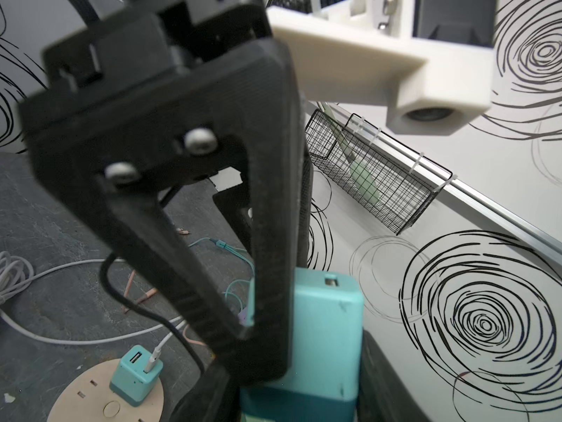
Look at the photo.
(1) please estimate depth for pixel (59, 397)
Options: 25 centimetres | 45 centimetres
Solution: 25 centimetres
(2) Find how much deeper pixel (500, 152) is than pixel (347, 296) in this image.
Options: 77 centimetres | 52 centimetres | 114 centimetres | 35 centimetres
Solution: 35 centimetres
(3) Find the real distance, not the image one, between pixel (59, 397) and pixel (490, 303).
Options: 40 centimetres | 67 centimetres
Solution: 67 centimetres
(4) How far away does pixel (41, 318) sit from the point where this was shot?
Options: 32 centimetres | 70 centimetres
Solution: 32 centimetres
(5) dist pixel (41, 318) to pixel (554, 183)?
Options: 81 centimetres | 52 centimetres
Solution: 81 centimetres
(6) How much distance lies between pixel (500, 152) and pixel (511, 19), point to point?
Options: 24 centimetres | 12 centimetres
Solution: 24 centimetres
